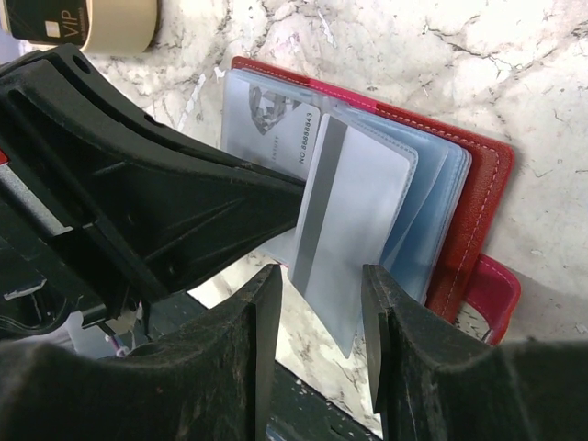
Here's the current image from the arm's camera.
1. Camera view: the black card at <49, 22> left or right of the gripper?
Left, that's it.
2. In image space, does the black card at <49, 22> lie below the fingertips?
No.
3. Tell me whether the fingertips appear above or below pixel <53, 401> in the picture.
In the picture, the fingertips are above pixel <53, 401>.
